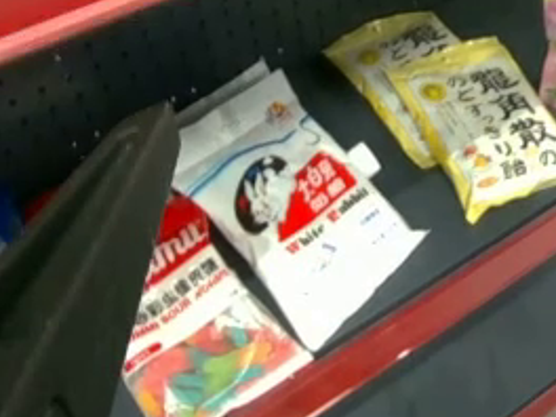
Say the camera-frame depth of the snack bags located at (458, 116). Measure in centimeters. The depth is 63.1 cm.
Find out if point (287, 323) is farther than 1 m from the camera No
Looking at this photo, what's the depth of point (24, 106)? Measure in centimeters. Estimated at 62.3 cm.
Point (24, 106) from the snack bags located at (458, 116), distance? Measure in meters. It's about 0.380 m.
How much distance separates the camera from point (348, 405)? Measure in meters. About 0.920 m.
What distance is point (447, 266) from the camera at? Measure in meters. Around 0.578 m.
